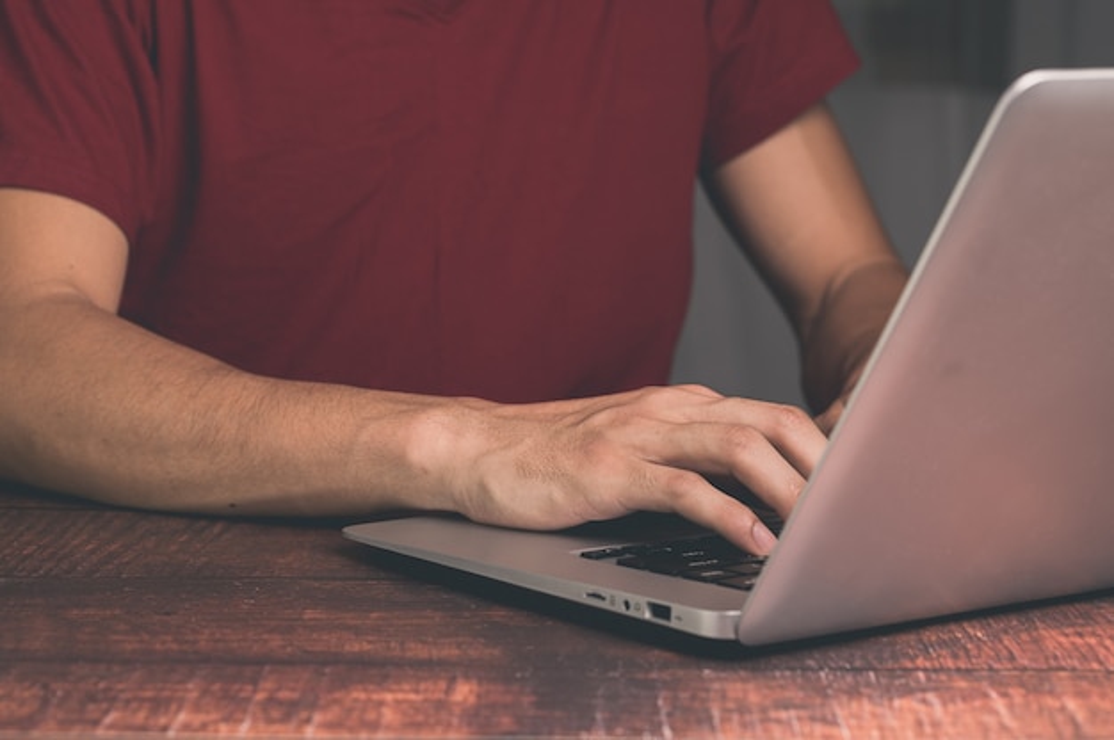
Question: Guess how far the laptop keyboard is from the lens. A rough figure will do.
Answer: 1179mm.

